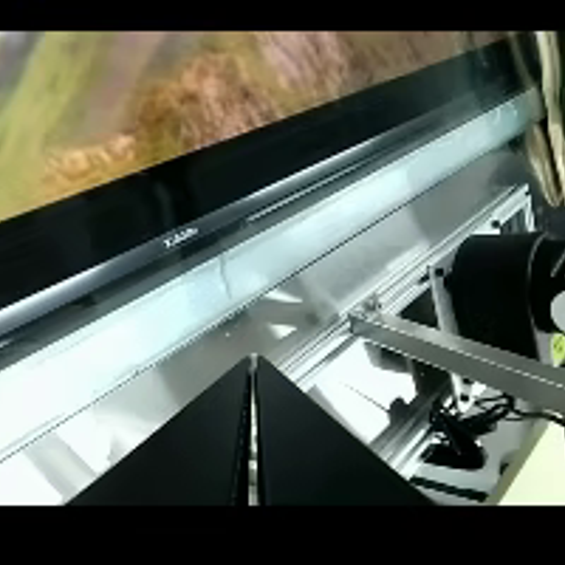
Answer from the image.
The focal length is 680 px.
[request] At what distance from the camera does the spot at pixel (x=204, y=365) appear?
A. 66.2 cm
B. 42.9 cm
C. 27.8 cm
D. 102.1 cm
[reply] B
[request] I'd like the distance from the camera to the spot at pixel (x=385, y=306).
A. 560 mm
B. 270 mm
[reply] A
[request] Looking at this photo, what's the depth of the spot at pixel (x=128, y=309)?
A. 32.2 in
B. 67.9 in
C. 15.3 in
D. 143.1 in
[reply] C
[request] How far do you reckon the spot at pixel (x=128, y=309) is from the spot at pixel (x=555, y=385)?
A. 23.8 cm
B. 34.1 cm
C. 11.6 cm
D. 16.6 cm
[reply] A
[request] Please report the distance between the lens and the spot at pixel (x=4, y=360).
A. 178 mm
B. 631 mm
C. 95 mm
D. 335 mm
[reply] D
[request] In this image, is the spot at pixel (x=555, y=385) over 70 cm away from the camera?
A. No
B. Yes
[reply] A
